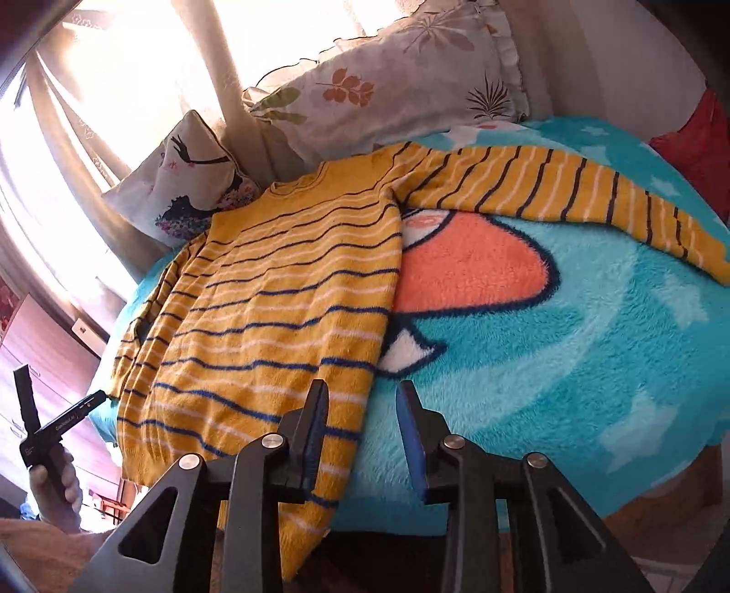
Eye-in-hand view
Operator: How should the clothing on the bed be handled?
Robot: Pinch the sweater gently by an edge or sleeve and move it slowly so the knit doesn't stretch or snag.
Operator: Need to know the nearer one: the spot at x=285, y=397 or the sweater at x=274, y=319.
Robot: spot at x=285, y=397
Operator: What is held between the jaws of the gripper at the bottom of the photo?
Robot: Nothing is held between them; the jaws are open.
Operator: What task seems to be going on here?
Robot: Probably folding a striped sweater
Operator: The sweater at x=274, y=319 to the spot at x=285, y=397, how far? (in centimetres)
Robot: 8.3
